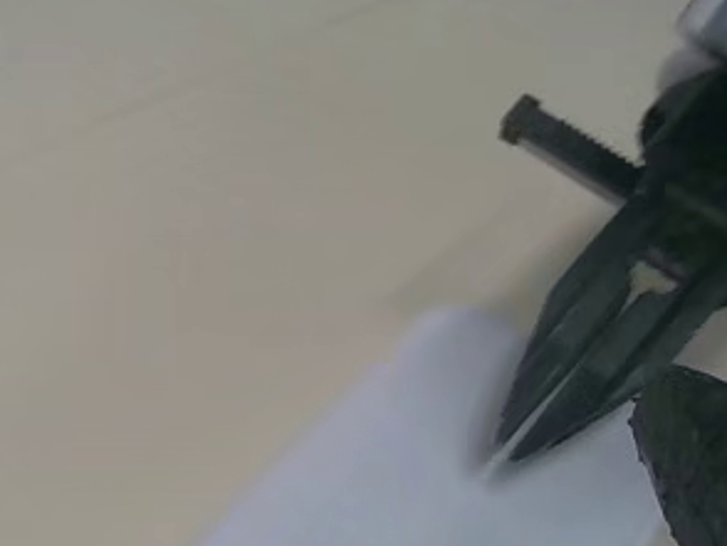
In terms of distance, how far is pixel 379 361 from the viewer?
330 mm

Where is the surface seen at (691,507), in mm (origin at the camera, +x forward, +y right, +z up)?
(95, 31, -22)

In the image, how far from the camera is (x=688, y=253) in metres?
0.258

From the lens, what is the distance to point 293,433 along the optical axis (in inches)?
11.85

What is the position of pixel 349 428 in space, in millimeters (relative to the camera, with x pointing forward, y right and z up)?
(305, -5, -49)

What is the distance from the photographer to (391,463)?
0.297 m

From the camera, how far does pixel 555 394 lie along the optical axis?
0.905ft

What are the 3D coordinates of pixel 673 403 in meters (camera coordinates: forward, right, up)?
(0.100, 0.030, -0.013)

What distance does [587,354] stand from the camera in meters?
0.272

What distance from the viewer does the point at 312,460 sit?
0.963 feet

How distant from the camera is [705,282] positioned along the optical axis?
256mm

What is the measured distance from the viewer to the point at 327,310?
34.7 centimetres
